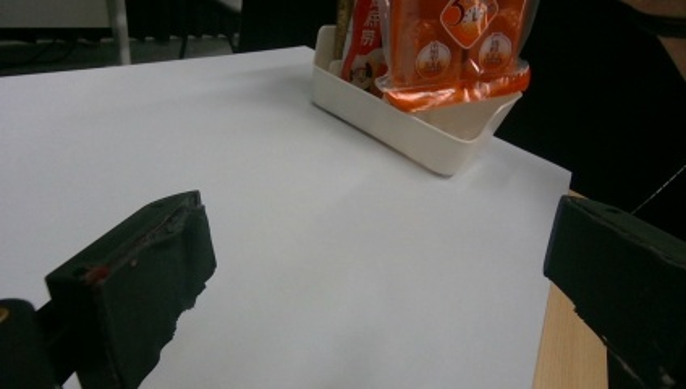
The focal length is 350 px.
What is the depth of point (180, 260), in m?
0.076
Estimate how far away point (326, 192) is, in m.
0.316
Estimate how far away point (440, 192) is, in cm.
36.8
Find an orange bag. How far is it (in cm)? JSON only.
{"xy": [455, 64], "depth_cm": 36.3}
